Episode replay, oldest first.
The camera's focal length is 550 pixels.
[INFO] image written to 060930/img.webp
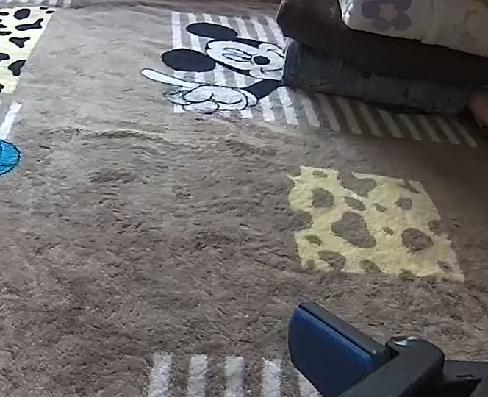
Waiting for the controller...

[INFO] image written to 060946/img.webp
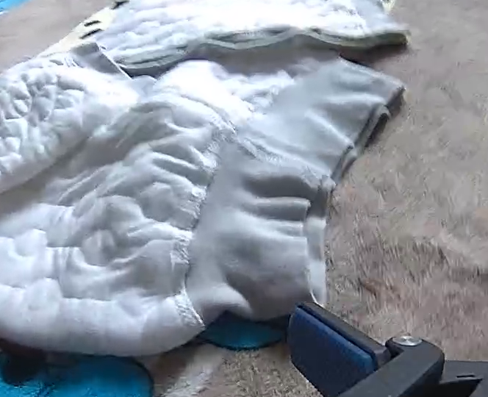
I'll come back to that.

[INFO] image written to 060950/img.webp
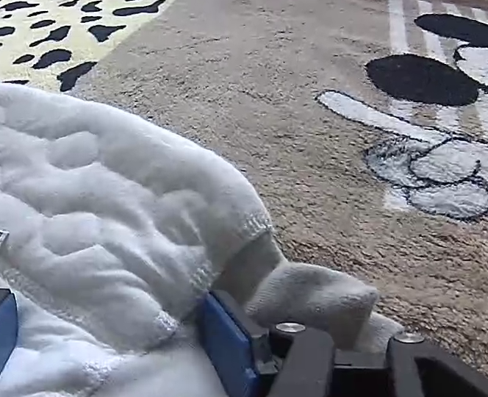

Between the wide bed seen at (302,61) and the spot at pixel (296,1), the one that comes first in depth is the wide bed seen at (302,61).
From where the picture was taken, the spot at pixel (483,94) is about 28 centimeters away.
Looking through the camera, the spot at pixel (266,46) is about 34 centimeters away.
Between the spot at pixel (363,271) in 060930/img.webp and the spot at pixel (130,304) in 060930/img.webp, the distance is 18 centimeters.
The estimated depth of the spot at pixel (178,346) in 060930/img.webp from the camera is 34 centimeters.
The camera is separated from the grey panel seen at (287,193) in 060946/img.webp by 27 centimeters.
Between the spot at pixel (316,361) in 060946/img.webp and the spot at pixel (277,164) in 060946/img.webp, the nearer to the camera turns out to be the spot at pixel (316,361) in 060946/img.webp.
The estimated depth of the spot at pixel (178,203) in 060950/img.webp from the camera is 15 centimeters.
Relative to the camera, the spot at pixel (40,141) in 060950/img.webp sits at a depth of 18 centimeters.
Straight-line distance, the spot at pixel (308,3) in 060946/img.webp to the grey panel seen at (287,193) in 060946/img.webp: 21 centimeters.
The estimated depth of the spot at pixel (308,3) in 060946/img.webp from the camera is 42 centimeters.
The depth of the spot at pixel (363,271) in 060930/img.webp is 41 centimeters.
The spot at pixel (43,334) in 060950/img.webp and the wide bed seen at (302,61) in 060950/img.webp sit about 24 centimeters from each other.
